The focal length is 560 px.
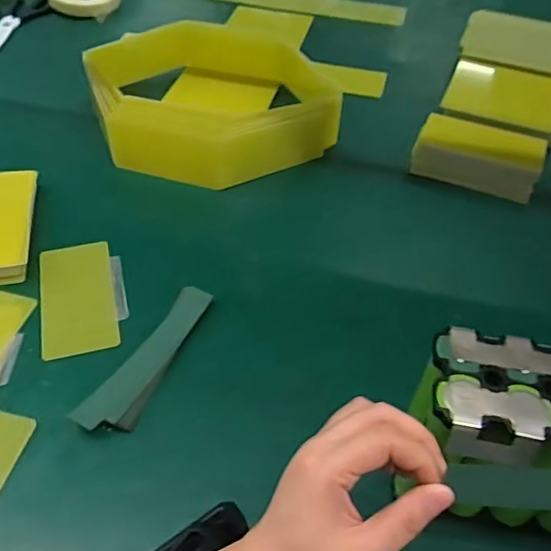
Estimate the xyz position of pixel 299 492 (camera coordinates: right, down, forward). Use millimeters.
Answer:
(12, 113, 292)

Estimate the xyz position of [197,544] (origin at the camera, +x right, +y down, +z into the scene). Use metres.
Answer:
(-0.048, 0.166, 0.346)

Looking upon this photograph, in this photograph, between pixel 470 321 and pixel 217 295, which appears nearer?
pixel 217 295

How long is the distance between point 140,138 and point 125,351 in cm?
27.0

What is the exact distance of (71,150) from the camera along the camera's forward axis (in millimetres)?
716

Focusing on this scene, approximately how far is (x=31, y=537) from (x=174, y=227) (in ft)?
1.079

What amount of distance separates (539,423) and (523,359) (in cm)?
5.0

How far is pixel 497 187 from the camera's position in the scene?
2.441 ft

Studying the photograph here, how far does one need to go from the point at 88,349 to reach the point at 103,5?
0.661 metres

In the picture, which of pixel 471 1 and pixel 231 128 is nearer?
pixel 231 128

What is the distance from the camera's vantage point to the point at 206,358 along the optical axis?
1.673ft

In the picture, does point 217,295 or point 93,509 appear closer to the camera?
point 93,509

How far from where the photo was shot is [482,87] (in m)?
0.916

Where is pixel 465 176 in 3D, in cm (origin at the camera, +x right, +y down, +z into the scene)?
(28.0, -14.7, 83.1)

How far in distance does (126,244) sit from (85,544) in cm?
30.4

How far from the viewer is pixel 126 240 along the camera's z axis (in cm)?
60.9

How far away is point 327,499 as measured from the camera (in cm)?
28.9

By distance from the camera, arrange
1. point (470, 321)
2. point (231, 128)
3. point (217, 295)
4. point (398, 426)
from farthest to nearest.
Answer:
point (470, 321)
point (231, 128)
point (217, 295)
point (398, 426)

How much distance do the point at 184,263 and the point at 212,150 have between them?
0.144 metres

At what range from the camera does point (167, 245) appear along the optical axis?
23.79 inches

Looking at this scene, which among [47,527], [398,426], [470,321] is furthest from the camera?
[470,321]

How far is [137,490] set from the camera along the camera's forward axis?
1.418 ft

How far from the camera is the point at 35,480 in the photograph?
0.435 m
